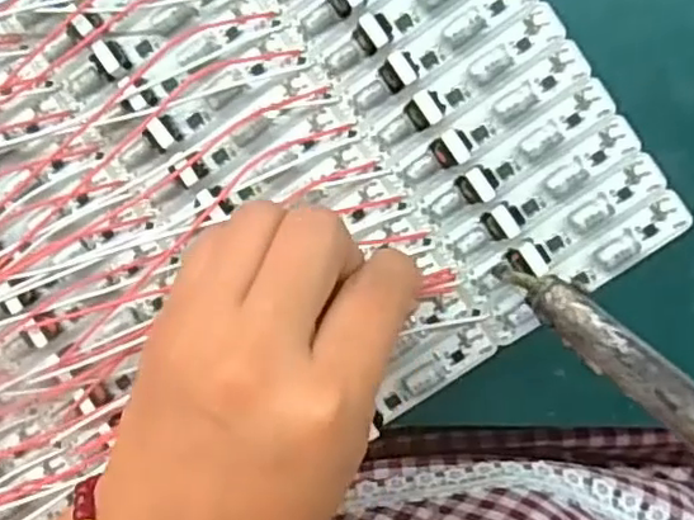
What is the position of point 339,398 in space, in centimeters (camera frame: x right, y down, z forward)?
(-0.3, 3.4, 18.6)

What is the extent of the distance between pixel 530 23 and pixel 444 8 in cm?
2.9

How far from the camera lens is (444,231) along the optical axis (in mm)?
269

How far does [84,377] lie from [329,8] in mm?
150

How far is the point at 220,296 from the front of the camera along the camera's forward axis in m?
0.20

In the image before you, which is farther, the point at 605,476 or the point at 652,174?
the point at 605,476

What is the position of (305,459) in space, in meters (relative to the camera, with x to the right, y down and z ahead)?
(-0.011, 0.049, 0.186)

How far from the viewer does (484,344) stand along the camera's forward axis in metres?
0.27

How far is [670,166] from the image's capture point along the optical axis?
0.27 meters

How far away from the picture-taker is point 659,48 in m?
0.27

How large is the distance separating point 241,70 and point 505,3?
90 millimetres

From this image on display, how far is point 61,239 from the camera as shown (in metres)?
0.26

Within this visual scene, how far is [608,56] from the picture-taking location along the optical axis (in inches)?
10.49

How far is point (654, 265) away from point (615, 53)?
72mm

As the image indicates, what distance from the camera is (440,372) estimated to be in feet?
0.89

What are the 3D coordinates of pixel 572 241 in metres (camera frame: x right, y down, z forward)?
(0.075, -0.006, 0.271)

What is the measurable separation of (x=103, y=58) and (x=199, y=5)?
0.04 metres

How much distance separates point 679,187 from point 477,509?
0.478 ft

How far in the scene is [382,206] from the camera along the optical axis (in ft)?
0.88
